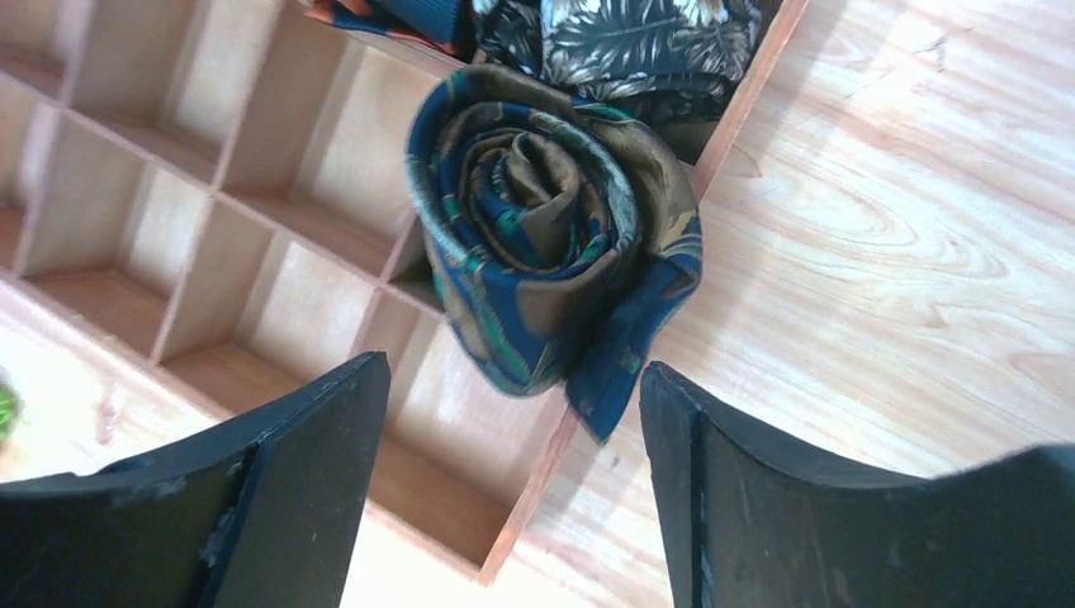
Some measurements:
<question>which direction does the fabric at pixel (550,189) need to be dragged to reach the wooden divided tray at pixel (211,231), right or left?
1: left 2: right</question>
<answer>1</answer>
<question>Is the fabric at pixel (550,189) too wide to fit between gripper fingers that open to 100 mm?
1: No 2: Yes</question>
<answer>1</answer>
